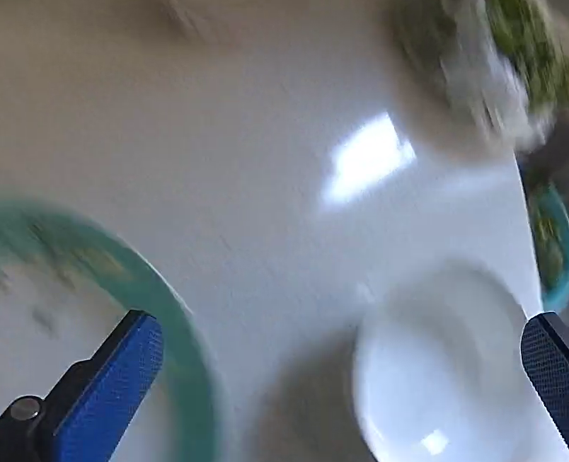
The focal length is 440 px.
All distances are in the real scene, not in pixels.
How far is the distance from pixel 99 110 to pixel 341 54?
23.1 centimetres

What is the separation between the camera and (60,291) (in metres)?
0.236

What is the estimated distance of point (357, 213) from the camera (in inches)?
13.96

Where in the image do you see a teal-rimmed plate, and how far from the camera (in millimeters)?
(30, 361), 216 millimeters

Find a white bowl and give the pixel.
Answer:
(440, 383)

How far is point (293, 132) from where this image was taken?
0.348 metres

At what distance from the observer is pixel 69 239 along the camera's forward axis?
23.5cm

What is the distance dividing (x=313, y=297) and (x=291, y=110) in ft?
0.500

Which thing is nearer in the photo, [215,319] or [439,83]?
[215,319]

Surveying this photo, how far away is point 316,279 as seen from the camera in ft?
1.075

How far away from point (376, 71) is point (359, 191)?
0.434 ft

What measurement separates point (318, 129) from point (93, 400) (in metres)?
0.314

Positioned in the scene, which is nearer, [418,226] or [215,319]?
[215,319]

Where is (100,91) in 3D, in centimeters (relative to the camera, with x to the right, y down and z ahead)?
(-13.1, -9.4, 27.9)

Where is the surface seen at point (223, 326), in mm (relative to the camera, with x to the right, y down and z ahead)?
(-42, 64, 291)

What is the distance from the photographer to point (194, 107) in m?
0.313

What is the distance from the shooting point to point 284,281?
317 mm

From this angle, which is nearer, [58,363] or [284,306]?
[58,363]

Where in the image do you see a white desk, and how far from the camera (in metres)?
(214,135), 0.316 metres

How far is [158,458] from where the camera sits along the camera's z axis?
239 millimetres
